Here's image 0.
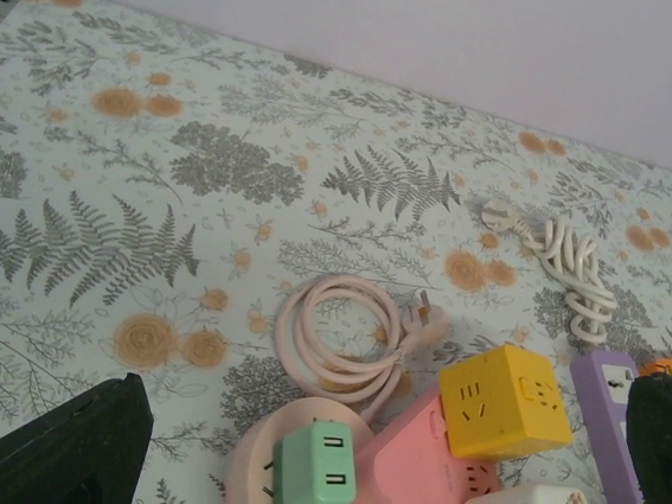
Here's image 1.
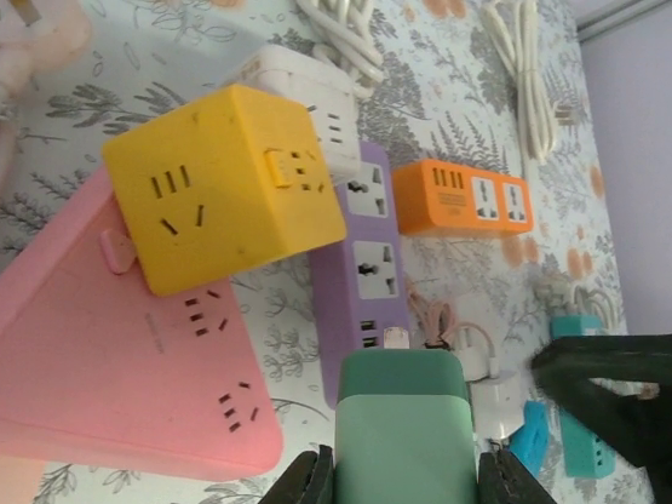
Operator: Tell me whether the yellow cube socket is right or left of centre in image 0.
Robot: Right.
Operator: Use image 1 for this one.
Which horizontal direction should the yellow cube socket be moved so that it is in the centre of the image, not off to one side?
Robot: Right.
